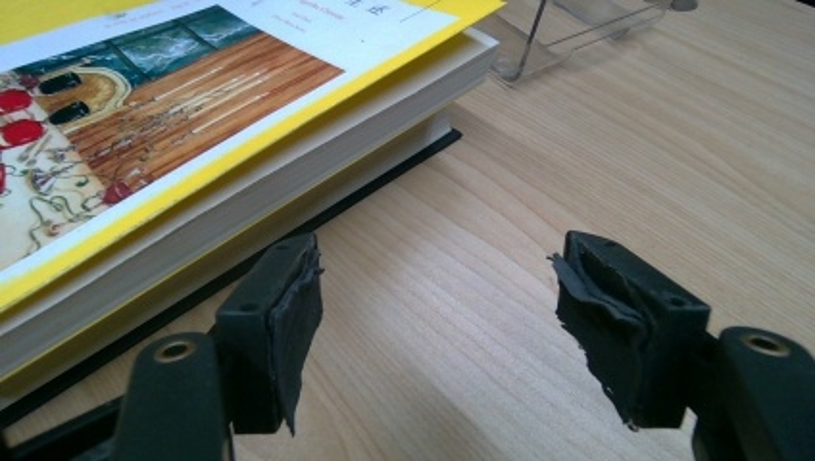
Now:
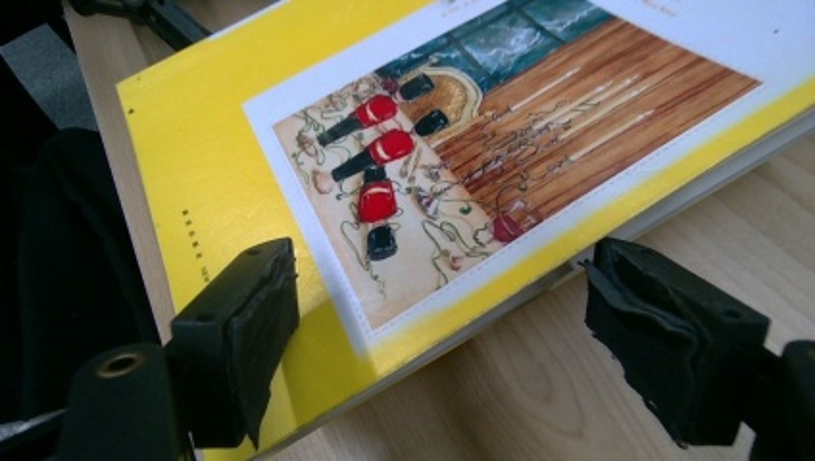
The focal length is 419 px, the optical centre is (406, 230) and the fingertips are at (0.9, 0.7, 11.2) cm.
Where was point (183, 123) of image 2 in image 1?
out of view
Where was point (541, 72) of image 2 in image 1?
[190, 70]
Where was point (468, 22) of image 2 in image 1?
[131, 32]
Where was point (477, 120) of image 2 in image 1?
[120, 109]
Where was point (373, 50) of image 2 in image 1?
[19, 52]
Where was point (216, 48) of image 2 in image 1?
out of view
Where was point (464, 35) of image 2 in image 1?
[124, 42]
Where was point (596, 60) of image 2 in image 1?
[238, 60]
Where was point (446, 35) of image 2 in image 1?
[106, 42]
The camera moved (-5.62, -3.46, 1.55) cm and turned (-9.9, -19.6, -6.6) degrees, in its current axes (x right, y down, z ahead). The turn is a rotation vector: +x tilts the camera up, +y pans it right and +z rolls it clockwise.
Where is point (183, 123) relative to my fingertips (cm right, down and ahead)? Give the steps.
Same point in image 1: out of view, so can't triangulate
Estimated depth ≈ 14.4 cm
Right of the camera = (x - centre x) × depth / focal length = (183 - 406) × 14.4 / 419 = -7.7 cm
Down from the camera = (y - centre y) × depth / focal length = (123 - 230) × 14.4 / 419 = -3.7 cm
Offset = (right, down, depth) - fingertips = (-7.7, -3.7, 14.4) - (0.9, 0.7, 11.2) = (-8.6, -4.4, 3.2) cm
Would closing now pinch that exact spot? no
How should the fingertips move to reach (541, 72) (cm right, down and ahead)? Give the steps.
Same point in image 1: (190, 70)
Lens distortion: small
With the camera's turn undone = (190, 70) rotated by (9.9, 19.6, 6.6) degrees = (362, -14)
Shift in x = 362 - 541 = -179 px
Pixels from centre = 362 - 406 = -44 px
Depth = (focal length × move right - pixels from centre × move ahead) / shift = (419 × (-5.62) - (-44) × 1.55) / (-179) = (-2354.78 - (-68.2)) / (-179) = -2286.58 / (-179) = 12.8 cm
Right of the camera = (x - centre x) × depth / focal length = (541 - 406) × 12.8 / 419 = 4.1 cm
Down from the camera = (y - centre y) × depth / focal length = (72 - 230) × 12.8 / 419 = -4.8 cm
Offset = (right, down, depth) - fingertips = (4.1, -4.8, 12.8) - (0.9, 0.7, 11.2) = (3.2, -5.5, 1.6) cm
Would closing now pinch that exact spot? no
